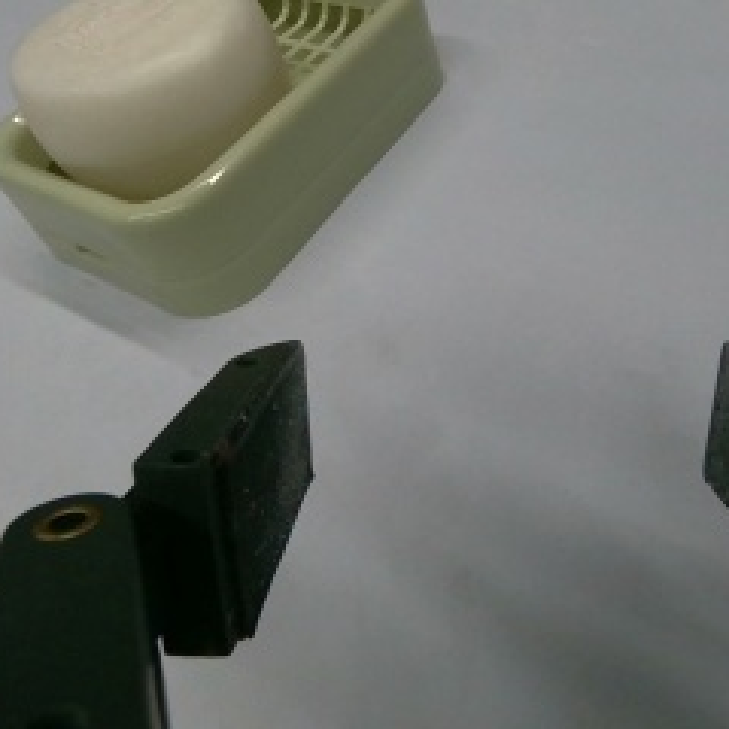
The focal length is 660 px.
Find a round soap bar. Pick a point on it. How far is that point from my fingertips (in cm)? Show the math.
Where the fingertips would meet: at (506, 402), depth: about 11.2 cm
Round soap bar: at (150, 77), depth: about 15.1 cm
Forward = object depth - fingertip depth = 15.1 - 11.2 = 3.9 cm
Right of the fingertips: about -7.9 cm
Down from the fingertips: about -7.3 cm
Distance = sqrt(forward^2 + right^2 + down^2) = sqrt(3.9^2 + (-7.9)^2 + (-7.3)^2) = 11.4 cm
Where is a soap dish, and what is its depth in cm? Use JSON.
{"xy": [192, 247], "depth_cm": 15.7}
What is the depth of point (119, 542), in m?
0.064
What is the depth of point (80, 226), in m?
0.166
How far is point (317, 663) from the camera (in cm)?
12.3
